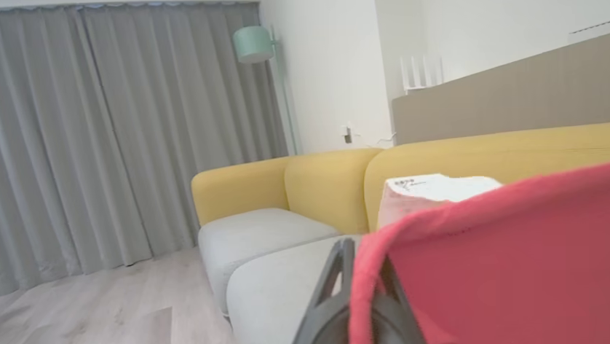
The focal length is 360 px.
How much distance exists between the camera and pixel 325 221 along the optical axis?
1.921 metres

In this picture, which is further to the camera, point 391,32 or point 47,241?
point 47,241

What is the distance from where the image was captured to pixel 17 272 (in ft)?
9.702

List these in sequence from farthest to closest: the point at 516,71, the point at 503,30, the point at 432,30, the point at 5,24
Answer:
the point at 5,24 → the point at 432,30 → the point at 503,30 → the point at 516,71

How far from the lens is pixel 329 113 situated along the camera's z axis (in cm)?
246.0

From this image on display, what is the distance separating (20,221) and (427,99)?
10.551ft

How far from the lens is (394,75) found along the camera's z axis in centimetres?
173.3

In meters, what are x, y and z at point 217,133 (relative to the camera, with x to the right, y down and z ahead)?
(-0.774, -0.337, 3.434)

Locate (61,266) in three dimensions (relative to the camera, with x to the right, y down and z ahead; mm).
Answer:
(-1980, 778, 3078)

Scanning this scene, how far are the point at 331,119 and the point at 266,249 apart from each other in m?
1.285

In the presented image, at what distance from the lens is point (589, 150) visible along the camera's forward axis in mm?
608

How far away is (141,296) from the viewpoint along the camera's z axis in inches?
88.15

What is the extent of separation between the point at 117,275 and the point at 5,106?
1.524 meters

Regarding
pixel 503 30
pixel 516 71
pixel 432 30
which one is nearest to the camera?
pixel 516 71

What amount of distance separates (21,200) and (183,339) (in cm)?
223.7

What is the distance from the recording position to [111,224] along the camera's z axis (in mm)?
3149

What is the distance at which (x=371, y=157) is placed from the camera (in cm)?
149.0

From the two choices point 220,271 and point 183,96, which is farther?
point 183,96

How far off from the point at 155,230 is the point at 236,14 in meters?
2.055

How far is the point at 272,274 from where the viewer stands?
1.086 meters

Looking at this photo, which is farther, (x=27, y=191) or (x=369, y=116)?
(x=27, y=191)

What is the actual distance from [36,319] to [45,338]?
0.415 m

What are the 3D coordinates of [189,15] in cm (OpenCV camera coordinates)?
(-96.5, -131.9, 338.9)
